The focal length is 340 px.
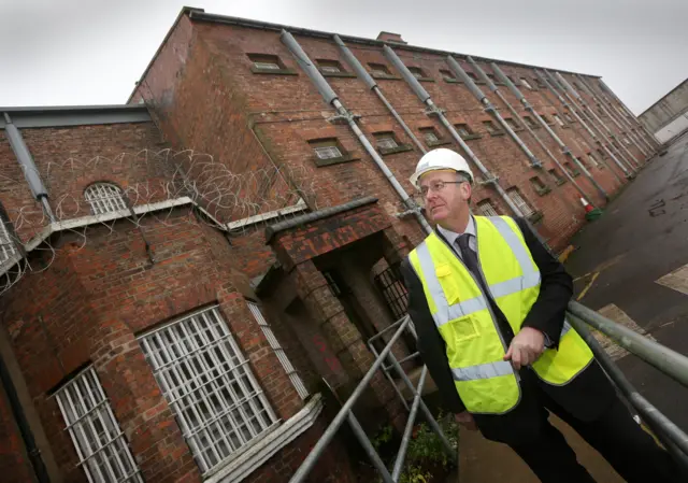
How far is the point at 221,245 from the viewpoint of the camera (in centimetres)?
623

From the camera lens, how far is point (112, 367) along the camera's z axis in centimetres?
416

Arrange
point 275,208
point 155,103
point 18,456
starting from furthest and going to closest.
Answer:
point 155,103 > point 275,208 > point 18,456

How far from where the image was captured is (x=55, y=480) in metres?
4.34

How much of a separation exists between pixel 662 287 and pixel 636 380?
10.5 ft

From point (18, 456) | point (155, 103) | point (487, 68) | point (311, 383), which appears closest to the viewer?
point (18, 456)

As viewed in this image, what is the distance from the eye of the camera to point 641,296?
20.3 ft

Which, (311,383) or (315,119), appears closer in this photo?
(311,383)

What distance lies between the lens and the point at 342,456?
15.8ft

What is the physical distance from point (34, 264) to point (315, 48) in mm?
10224

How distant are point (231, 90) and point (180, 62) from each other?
2.84 meters

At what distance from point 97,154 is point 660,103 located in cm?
6268

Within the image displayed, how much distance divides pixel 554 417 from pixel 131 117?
13015 millimetres

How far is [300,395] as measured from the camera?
5.23 metres

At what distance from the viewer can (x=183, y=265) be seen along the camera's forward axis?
514 cm

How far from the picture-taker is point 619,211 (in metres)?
14.4

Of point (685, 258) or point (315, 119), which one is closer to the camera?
point (685, 258)

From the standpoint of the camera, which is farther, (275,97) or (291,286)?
(275,97)

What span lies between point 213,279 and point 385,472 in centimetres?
387

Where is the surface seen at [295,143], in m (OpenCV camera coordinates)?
(-1.26, -2.53, 8.78)

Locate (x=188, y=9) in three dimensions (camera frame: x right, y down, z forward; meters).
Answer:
(-4.14, -6.19, 9.05)

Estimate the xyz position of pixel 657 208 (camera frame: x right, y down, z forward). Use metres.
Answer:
(10.59, -1.13, 11.48)

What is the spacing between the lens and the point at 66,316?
4.46m
